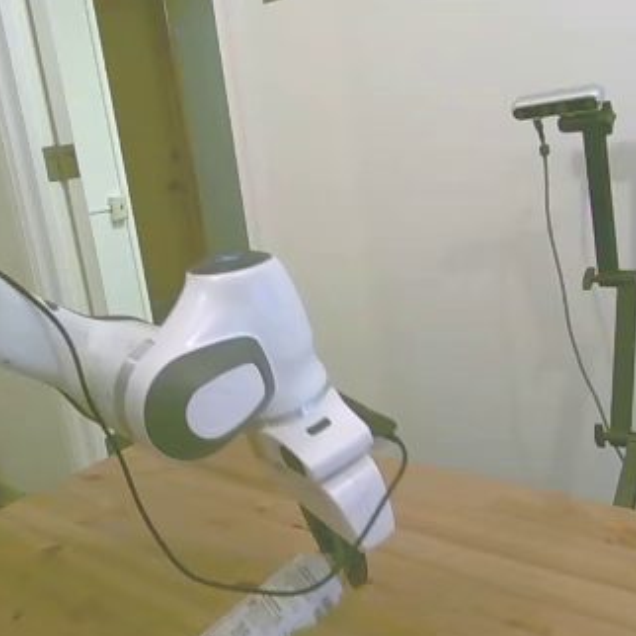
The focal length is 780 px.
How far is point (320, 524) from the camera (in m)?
0.748
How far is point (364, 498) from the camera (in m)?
0.625
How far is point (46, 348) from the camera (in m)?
0.613
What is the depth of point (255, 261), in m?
0.605
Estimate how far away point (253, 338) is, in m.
0.599
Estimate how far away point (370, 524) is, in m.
0.631
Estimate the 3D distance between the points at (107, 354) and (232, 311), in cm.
11.1
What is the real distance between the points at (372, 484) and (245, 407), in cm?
12.6
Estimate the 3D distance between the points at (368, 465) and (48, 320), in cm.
28.0
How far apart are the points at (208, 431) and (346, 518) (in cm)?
13.8
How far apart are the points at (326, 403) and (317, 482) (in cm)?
6.8
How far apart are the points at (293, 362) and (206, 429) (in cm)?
9.7
